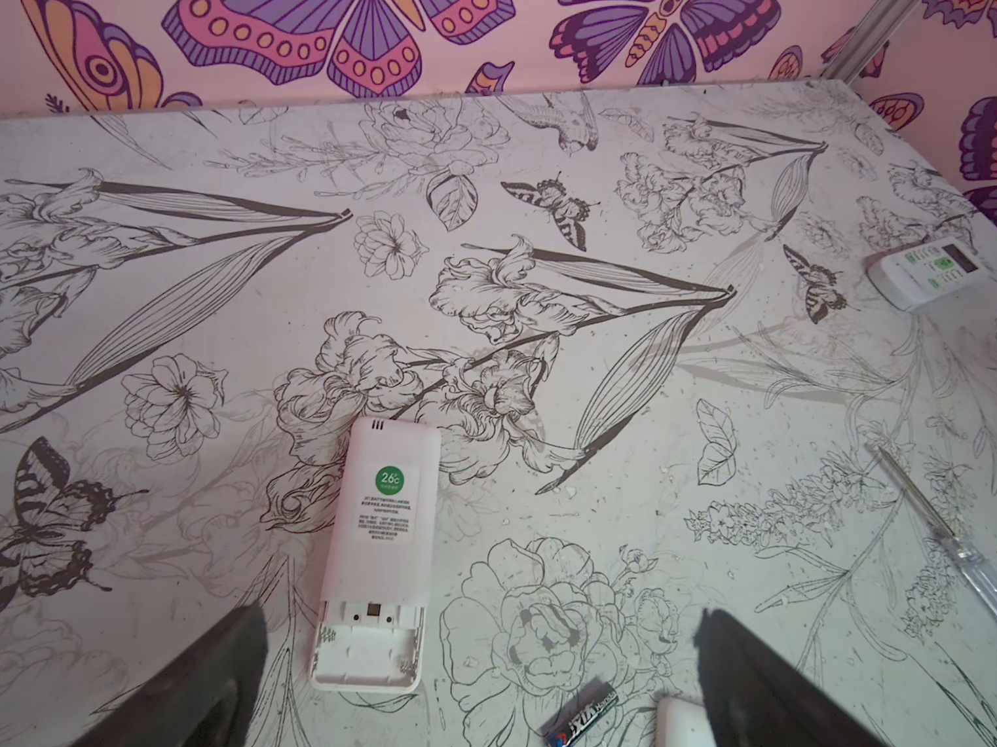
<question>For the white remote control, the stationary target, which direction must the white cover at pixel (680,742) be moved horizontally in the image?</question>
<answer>Left.</answer>
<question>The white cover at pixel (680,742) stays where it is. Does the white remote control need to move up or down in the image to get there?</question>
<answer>Down.</answer>
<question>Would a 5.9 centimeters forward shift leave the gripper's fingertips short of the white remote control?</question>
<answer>Yes.</answer>
